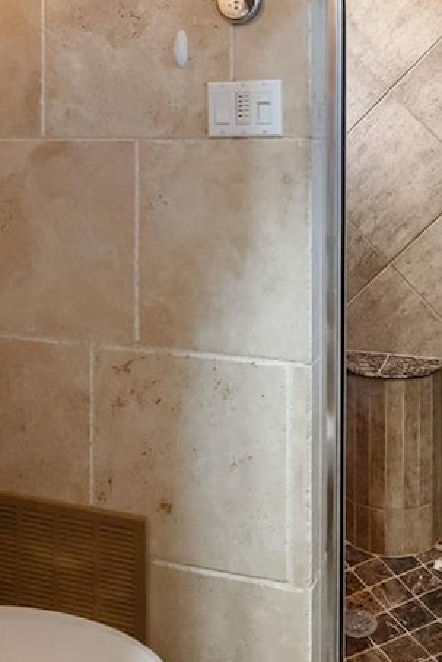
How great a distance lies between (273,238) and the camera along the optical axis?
1430 mm

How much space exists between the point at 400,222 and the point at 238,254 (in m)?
1.30

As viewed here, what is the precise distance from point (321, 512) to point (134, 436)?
44cm

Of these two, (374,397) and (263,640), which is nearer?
(263,640)

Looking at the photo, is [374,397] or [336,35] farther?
[374,397]

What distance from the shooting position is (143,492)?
5.50 ft

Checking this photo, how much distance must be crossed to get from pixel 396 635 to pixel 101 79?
1.70m

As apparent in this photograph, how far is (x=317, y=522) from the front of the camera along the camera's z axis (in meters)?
1.54

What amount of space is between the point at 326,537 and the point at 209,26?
112cm

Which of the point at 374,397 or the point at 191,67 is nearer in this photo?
the point at 191,67

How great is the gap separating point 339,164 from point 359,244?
1224 mm

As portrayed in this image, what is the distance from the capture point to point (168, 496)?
1.65m

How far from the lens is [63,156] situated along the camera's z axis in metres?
1.61

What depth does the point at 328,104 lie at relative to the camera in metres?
1.43

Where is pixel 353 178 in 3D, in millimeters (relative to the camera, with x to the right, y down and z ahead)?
(514, -591, 2630)

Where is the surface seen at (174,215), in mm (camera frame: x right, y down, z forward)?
(-99, -254, 1519)

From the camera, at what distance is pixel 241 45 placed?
4.51 ft

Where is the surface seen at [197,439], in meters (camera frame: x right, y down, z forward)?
(-0.04, 0.22, 1.60)

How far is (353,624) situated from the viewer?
2.17m

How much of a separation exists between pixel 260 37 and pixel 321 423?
0.81 meters

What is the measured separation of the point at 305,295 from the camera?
4.68 feet
